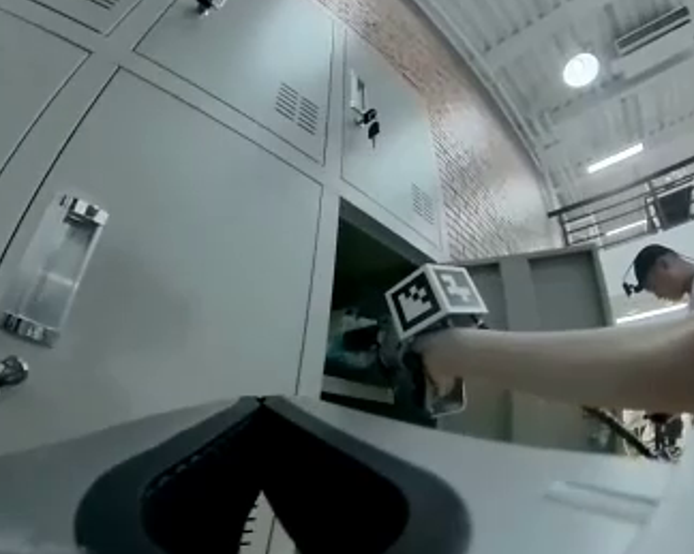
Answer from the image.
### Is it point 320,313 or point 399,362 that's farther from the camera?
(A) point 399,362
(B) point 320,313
(A) point 399,362

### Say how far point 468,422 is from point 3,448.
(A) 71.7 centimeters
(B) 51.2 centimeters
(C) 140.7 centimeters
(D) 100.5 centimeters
(B) 51.2 centimeters

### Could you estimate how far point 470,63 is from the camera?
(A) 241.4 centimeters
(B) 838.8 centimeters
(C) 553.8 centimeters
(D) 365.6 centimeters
(D) 365.6 centimeters

